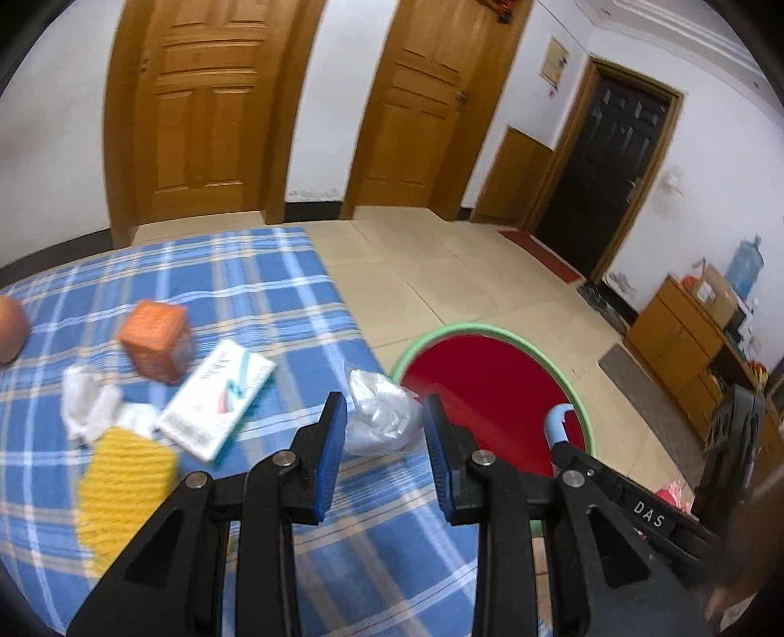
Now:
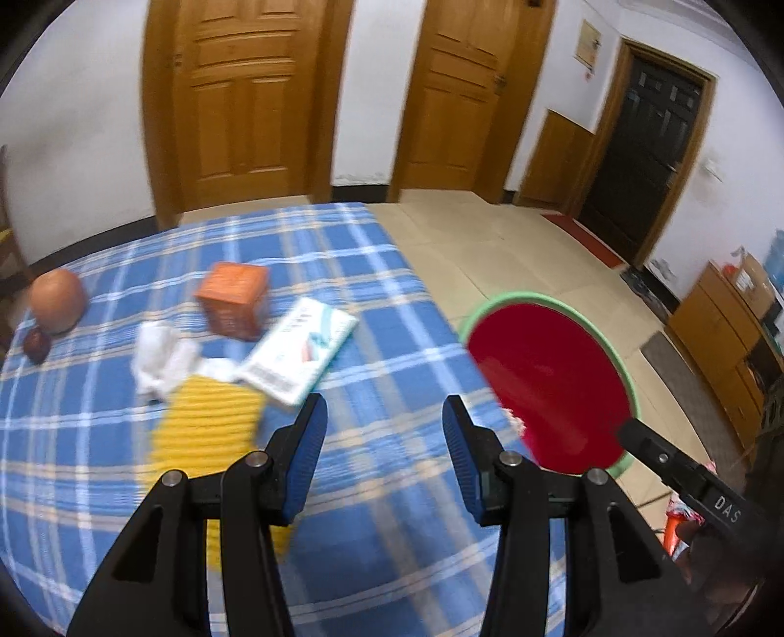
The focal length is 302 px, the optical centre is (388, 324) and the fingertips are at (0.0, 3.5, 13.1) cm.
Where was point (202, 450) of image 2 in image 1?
[121, 505]
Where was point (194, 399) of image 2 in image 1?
[114, 453]
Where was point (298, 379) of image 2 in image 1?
[214, 432]
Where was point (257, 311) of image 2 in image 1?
[177, 355]
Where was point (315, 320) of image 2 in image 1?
[233, 366]
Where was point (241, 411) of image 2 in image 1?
[155, 471]
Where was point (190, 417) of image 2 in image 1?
[111, 472]
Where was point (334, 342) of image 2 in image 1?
[250, 391]
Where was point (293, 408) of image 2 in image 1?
[210, 463]
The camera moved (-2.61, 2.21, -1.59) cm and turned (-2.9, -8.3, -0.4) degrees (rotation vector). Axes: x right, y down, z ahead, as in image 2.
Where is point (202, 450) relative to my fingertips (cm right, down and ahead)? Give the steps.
In image 1: (121, 505)
Lens distortion: too large to triangulate
Depth ≈ 12.5 cm
Right of the camera ≈ -9.7 cm
Down from the camera ≈ 6.5 cm
From the fingertips = (right, down, depth) - fingertips = (-9.7, 6.5, 12.5) - (0.0, 3.5, 13.1) = (-9.7, 3.0, -0.6) cm
Would closing now pinch that exact spot? no
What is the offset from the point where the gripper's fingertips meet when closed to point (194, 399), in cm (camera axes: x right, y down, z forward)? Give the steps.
In image 1: (114, 453)
Lens distortion: too large to triangulate
Depth ≈ 14.5 cm
Right of the camera ≈ -11.2 cm
Down from the camera ≈ 4.4 cm
From the fingertips = (right, down, depth) - fingertips = (-11.2, 4.4, 14.5) - (0.0, 3.5, 13.1) = (-11.2, 0.9, 1.4) cm
Would closing now pinch that exact spot? no
